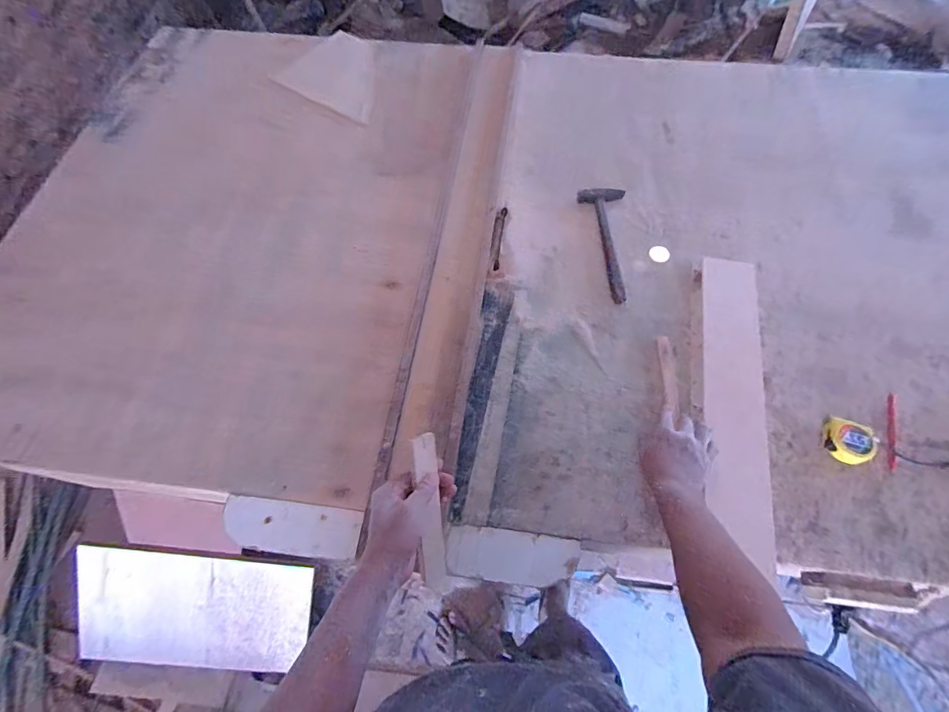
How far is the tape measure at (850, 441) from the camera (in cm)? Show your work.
Edge pixels: (821, 441), (879, 441)
Actual size ≈ 9.3 cm
Size in the image = 879 - 821 = 58 px
Focal length ≈ 440 px
Depth = focal length × actual size / size in the image = 440 × 9.3 / 58 = 70.6 cm
